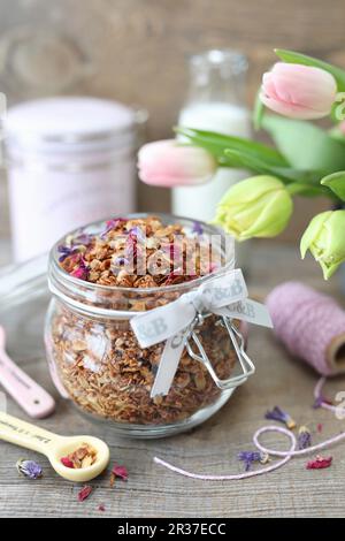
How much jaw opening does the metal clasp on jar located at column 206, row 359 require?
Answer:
0.029 metres
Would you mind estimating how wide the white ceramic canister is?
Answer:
0.116 metres
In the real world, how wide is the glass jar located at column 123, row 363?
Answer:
0.119 metres
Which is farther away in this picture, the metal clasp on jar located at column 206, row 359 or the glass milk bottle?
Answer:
The glass milk bottle
